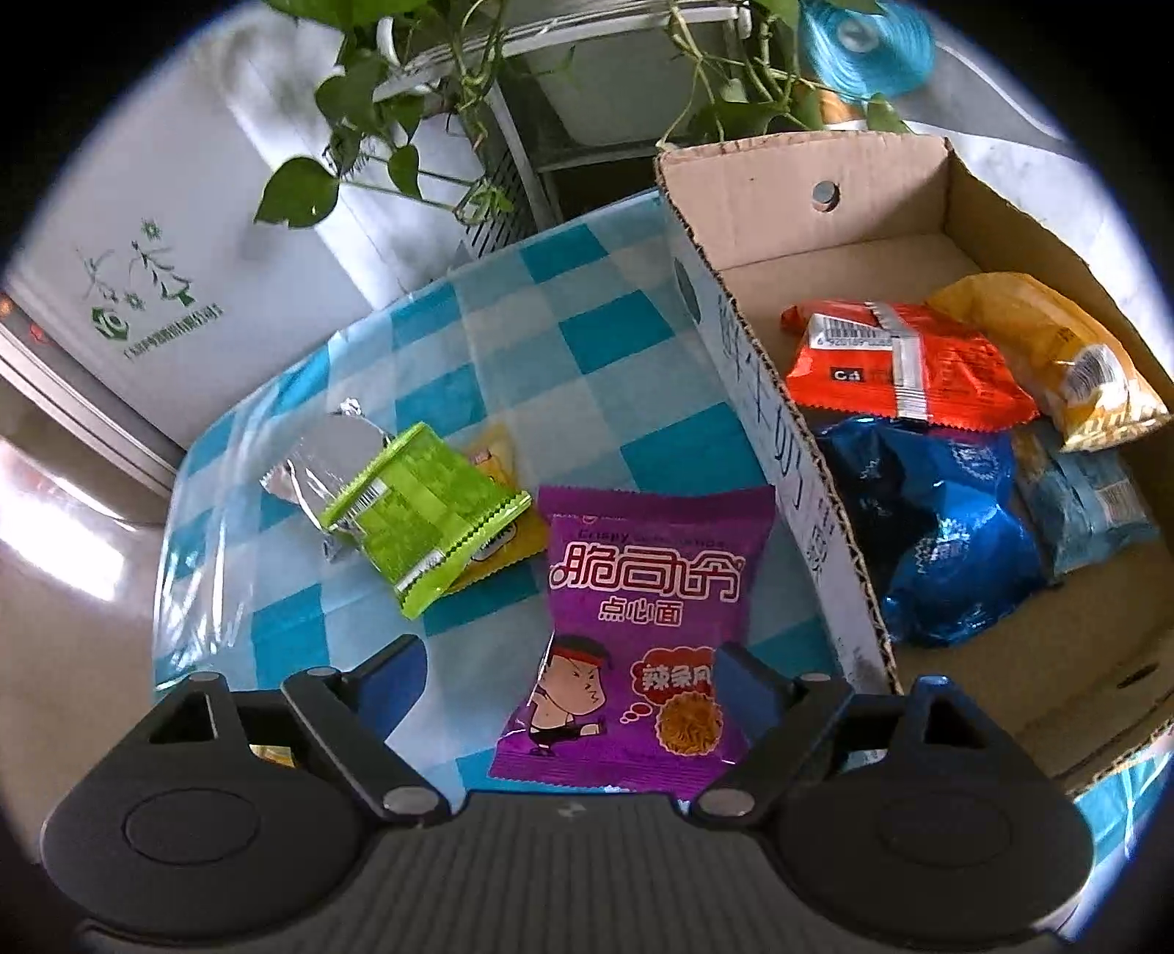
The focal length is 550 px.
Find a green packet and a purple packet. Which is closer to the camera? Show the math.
Green packet: pixel (417, 508), depth ≈ 22.6 cm
Purple packet: pixel (650, 581), depth ≈ 18.2 cm
Comparison: 18.2 < 22.6
Closer: purple packet
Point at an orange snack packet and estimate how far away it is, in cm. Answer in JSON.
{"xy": [882, 359], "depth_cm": 15.8}
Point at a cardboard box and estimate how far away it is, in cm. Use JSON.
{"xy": [866, 249], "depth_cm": 25.8}
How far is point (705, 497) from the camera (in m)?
0.199
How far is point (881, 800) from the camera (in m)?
0.049
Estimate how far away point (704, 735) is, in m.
0.157
